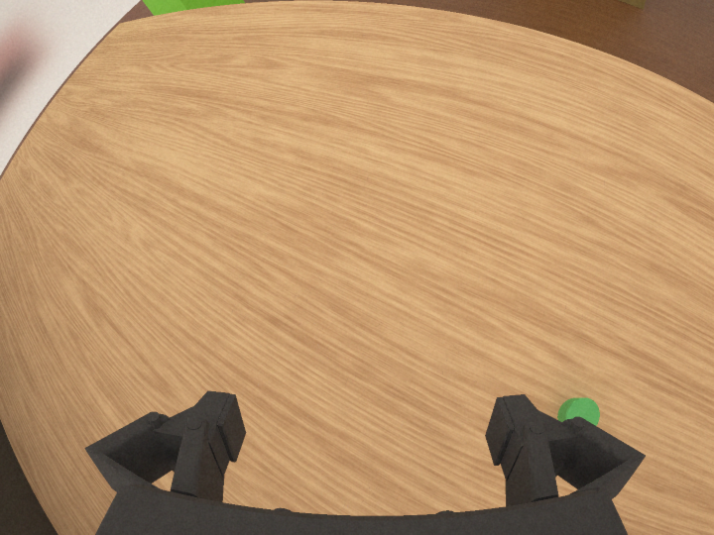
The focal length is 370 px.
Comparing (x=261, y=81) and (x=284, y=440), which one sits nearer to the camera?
(x=284, y=440)

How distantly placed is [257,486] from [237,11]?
93.4 cm

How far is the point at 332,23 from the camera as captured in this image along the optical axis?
56.8 cm

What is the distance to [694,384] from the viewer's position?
0.25 m

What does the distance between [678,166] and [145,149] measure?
0.84 meters

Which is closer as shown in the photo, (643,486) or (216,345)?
(643,486)

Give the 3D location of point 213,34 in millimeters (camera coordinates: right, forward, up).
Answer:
(-327, 680, 533)

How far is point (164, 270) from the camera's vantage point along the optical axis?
0.46 metres

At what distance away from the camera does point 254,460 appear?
1.117ft

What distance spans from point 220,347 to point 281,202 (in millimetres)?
189

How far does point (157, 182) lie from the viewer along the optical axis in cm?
53.0

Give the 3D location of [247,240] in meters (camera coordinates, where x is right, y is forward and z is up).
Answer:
(-0.134, 0.437, 0.033)

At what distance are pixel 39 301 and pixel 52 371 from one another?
166mm

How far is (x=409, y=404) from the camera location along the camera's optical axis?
32.5cm

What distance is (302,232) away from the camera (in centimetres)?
42.0

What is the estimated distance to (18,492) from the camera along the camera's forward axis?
14.29 inches

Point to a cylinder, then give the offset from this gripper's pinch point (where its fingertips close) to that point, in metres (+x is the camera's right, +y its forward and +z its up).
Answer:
(579, 409), offset (0.186, 0.143, -0.070)

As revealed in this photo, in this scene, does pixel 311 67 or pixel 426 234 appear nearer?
pixel 426 234
